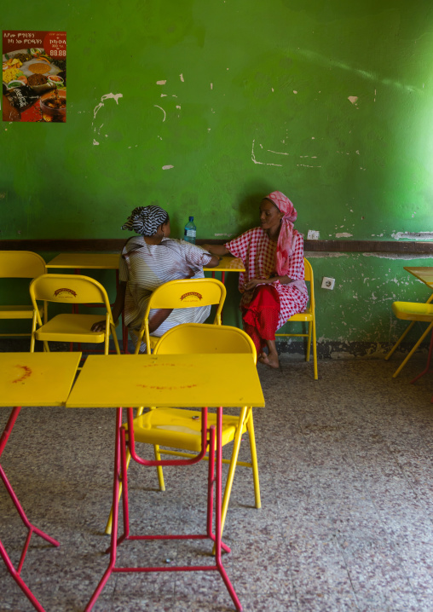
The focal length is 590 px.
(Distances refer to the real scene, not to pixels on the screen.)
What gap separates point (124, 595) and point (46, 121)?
11.2ft

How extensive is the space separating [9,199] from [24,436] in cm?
198

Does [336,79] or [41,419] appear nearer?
[41,419]

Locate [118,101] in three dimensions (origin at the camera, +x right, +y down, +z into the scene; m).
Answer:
(-0.72, -1.50, 4.33)

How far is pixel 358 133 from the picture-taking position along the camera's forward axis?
14.7ft

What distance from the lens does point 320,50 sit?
434 centimetres

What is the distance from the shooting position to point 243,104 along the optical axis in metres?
4.38

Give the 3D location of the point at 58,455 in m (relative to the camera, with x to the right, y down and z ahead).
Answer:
(-0.83, 0.78, 3.09)

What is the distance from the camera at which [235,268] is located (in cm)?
416

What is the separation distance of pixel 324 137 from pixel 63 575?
3.51 meters

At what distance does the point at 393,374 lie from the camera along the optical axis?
4.38 meters

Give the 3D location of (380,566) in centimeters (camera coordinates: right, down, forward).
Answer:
(62, 99, 223)

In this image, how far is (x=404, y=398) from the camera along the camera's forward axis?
393 cm

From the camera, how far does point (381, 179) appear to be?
4562 mm

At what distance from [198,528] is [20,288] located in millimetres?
2789

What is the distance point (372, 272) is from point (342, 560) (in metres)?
2.82

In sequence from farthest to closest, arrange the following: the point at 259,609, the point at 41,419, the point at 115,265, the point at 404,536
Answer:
1. the point at 115,265
2. the point at 41,419
3. the point at 404,536
4. the point at 259,609

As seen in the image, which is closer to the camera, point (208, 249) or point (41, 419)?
point (41, 419)

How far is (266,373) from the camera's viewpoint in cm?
439

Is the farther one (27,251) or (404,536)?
(27,251)

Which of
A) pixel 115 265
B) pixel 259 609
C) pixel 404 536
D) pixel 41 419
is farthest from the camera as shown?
pixel 115 265

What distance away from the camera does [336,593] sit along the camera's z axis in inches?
81.9

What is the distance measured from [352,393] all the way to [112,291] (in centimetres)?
199
